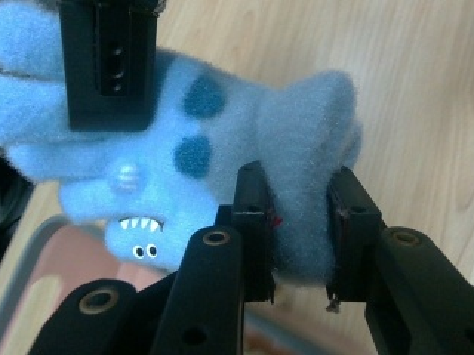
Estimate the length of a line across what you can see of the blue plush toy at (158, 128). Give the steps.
Real size ≈ 7.4 cm
Edge pixels: (129, 259), (176, 53)
Size in the image = √((176 - 129)² + (259 - 53)²) = 211 px
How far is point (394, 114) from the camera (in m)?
0.233
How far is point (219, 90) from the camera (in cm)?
10.0
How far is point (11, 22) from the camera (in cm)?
8.5
